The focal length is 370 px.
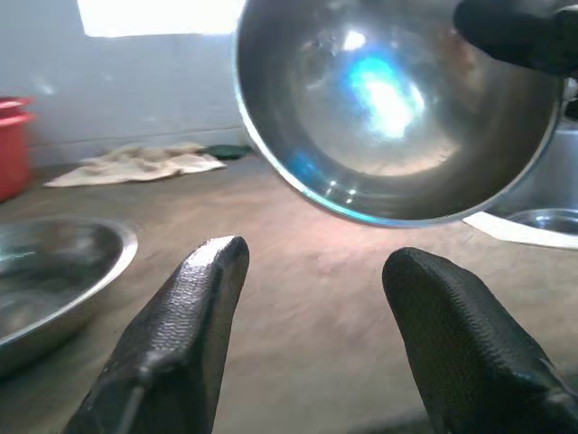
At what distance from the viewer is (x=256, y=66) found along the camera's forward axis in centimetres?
17.5

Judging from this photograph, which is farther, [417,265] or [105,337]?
[105,337]

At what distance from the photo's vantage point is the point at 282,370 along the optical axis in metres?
0.166

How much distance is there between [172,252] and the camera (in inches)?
11.37

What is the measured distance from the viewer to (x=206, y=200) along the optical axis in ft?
1.385

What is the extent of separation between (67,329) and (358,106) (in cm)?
18.9

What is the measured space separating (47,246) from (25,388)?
4.32 inches

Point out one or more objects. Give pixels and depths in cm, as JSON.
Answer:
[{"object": "shallow dish", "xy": [54, 281], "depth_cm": 23.9}, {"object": "held bowl", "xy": [388, 100], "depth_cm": 19.9}]

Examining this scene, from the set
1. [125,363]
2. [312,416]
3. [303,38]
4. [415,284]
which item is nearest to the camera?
[125,363]

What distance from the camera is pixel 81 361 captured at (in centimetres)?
17.7

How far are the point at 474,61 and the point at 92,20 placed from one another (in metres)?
0.614

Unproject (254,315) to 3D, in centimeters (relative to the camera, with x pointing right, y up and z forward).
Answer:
(-2.2, -5.6, 20.6)

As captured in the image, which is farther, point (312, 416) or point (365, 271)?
point (365, 271)

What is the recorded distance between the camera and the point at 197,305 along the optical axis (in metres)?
0.065

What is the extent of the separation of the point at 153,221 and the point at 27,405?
22.4cm

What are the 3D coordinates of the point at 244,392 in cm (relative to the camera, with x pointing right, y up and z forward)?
(-2.1, -7.6, 15.5)

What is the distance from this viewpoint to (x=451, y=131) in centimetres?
19.4

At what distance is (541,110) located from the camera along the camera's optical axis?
16.8cm
